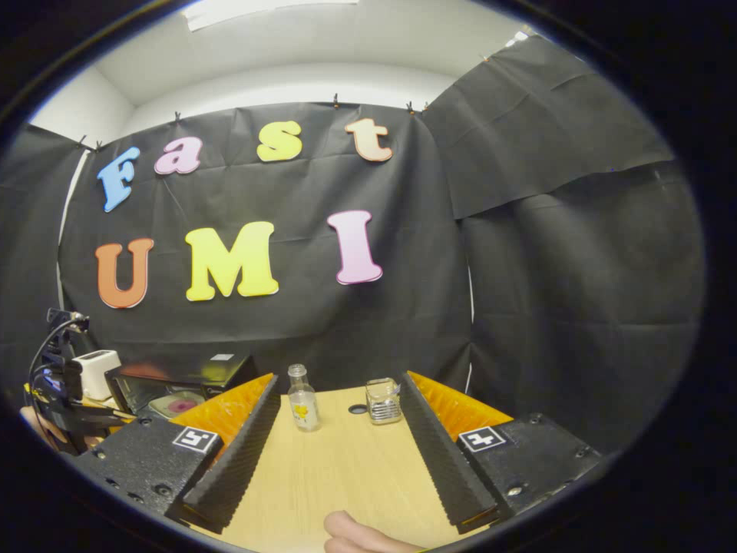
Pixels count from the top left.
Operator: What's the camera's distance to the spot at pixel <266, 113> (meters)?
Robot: 0.837 meters.
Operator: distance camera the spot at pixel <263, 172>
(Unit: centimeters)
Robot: 82.3 centimeters.
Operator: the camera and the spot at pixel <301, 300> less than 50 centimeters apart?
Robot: No.
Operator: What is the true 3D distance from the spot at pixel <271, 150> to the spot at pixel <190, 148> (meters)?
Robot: 0.392 meters.
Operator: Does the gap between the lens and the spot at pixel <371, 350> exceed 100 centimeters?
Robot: No.
